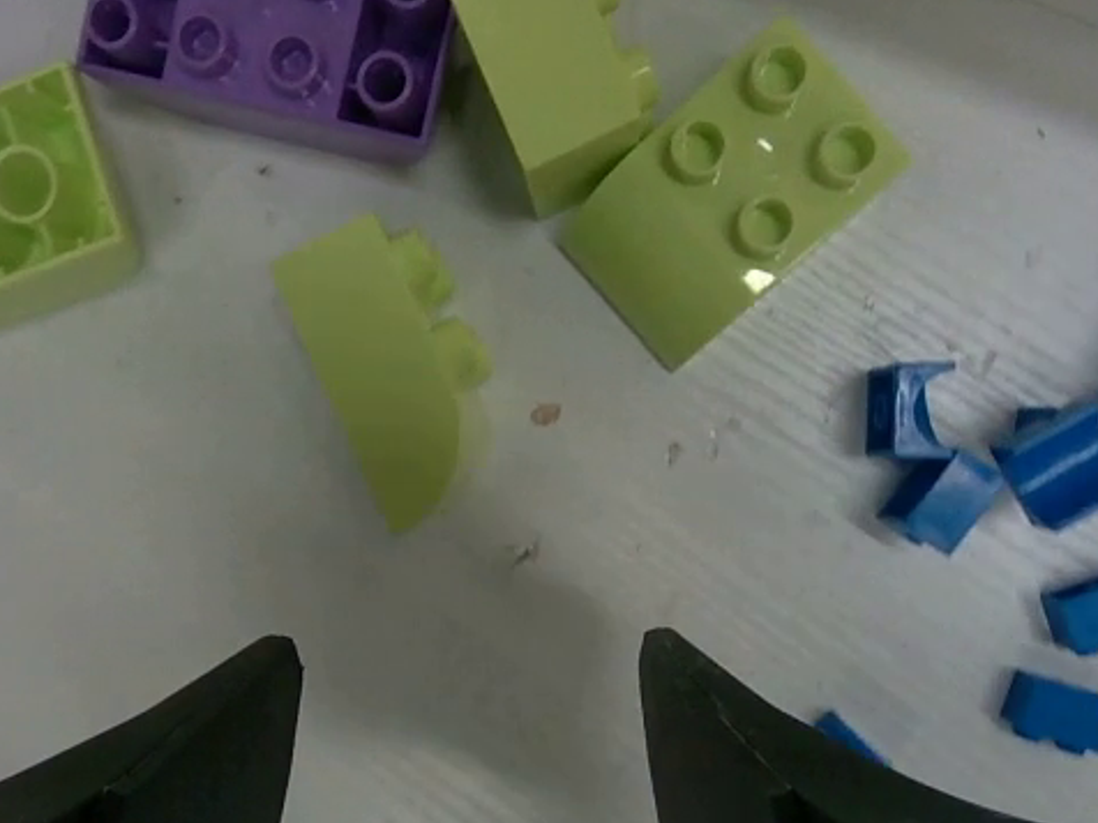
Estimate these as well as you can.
Q: Determine if the purple brick at pixel (319,61) sits right or left of the lime brick at pixel (575,100) in the picture.
Options: right | left
A: left
Q: To drag the lime-green sloped brick at pixel (400,372) across to the purple brick at pixel (319,61), does it go up or down in the image?
Options: up | down
A: up
Q: Keeping the lime-green sloped brick at pixel (400,372) where it is, which way must the lime brick at pixel (575,100) be moved to reach it, right or left?
Options: right | left
A: left
